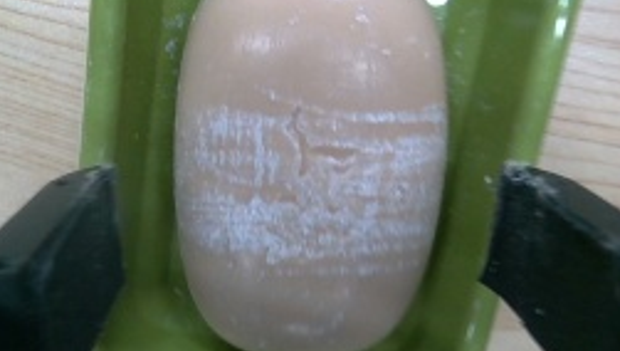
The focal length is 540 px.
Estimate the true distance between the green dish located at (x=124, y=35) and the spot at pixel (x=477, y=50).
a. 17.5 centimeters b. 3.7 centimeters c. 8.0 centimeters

c. 8.0 centimeters

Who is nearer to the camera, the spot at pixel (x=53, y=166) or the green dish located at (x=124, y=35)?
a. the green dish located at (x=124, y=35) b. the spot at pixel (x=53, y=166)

a. the green dish located at (x=124, y=35)

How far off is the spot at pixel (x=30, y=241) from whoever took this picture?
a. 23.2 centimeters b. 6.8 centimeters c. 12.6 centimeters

b. 6.8 centimeters

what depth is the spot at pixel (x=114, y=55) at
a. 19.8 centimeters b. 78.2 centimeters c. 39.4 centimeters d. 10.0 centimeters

d. 10.0 centimeters

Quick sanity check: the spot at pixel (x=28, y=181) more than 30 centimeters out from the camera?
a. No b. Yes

a. No

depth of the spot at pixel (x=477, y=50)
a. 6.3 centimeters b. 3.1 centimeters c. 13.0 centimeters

c. 13.0 centimeters

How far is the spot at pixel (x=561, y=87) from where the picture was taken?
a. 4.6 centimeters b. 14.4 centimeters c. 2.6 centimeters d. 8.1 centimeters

b. 14.4 centimeters

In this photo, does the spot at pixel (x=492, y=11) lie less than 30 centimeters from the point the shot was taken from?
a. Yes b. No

a. Yes

